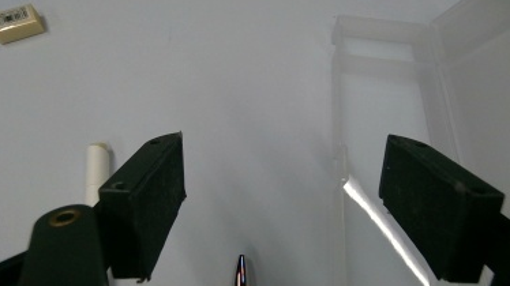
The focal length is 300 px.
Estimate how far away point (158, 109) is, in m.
0.210
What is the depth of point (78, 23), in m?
0.249
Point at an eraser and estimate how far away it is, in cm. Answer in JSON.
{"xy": [18, 23], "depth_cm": 22.9}
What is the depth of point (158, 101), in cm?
21.3
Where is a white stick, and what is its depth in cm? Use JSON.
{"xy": [97, 170], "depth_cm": 17.8}
